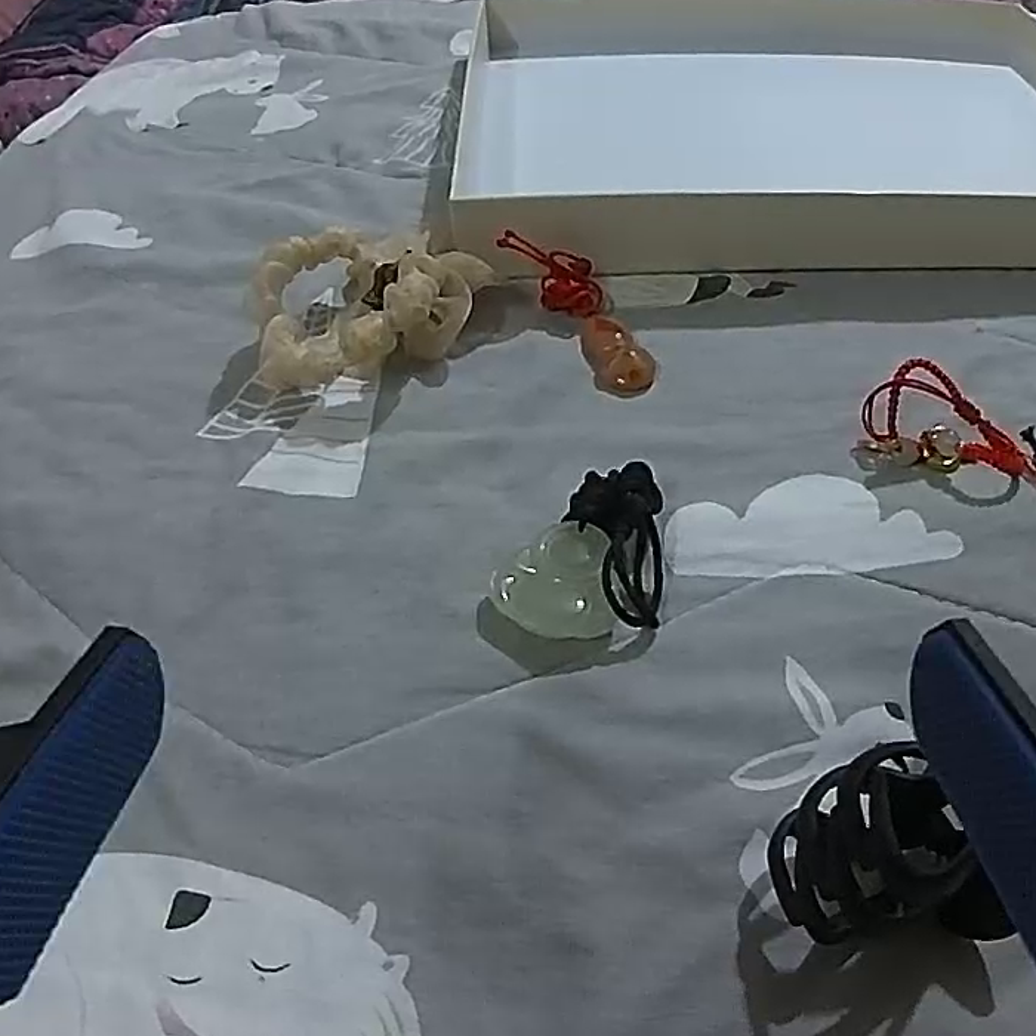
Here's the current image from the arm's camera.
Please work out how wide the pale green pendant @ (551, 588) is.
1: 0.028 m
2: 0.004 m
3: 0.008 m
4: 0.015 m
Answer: 1: 0.028 m
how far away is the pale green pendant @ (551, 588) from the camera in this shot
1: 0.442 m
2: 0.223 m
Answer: 2: 0.223 m
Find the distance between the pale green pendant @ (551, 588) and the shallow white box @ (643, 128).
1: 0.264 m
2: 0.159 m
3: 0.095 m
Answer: 1: 0.264 m
